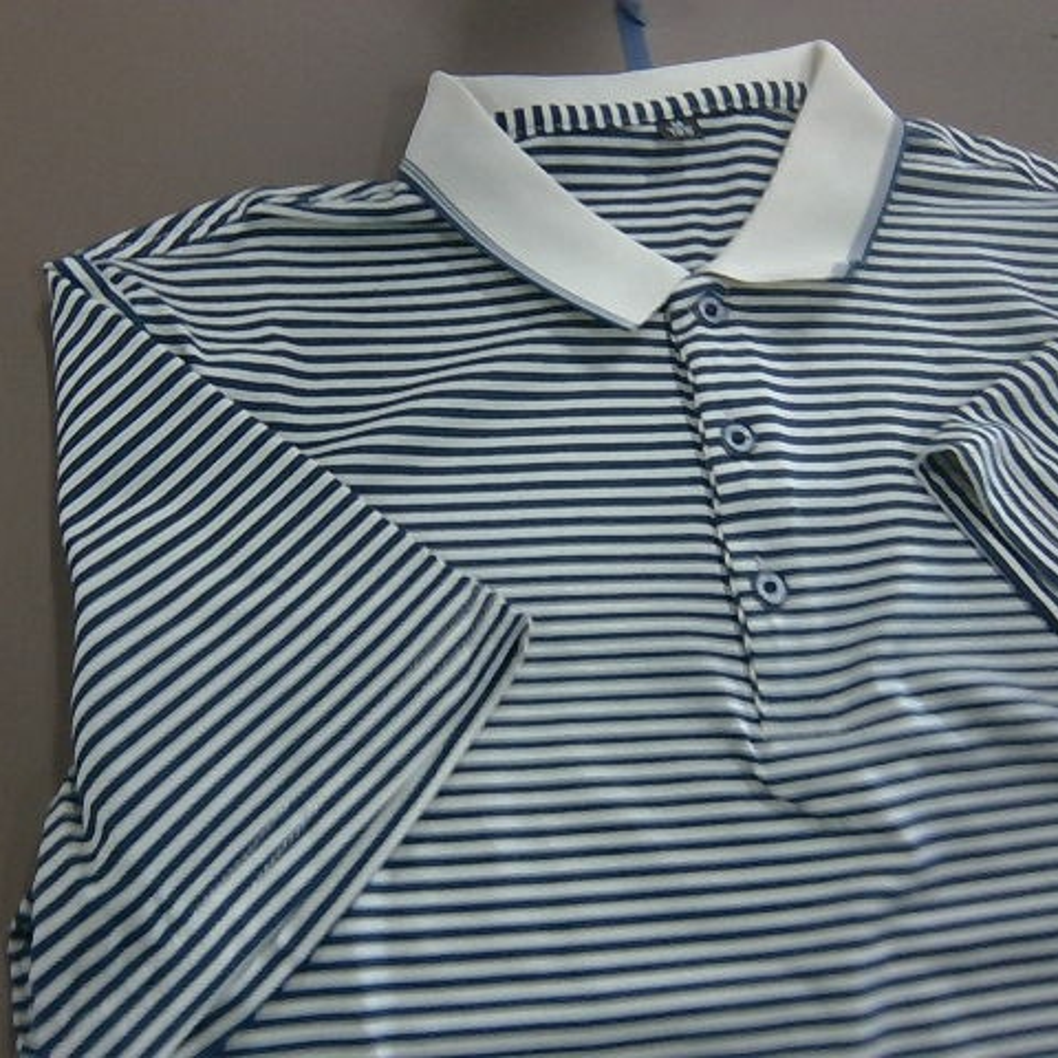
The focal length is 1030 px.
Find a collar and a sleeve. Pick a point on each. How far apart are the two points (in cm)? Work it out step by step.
Collar: at (810, 225), depth ≈ 39.1 cm
Sleeve: at (292, 671), depth ≈ 29.9 cm
Offset across the image ≈ 24.3 cm
Depth offset = 39.1 - 29.9 = 9.2 cm
Total distance = sqrt(offset across the image^2 + depth offset^2) = sqrt(24.3^2 + 9.2^2) = 26.0 cm
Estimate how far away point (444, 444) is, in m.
0.334
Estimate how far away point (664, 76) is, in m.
0.406
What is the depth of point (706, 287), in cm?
37.1
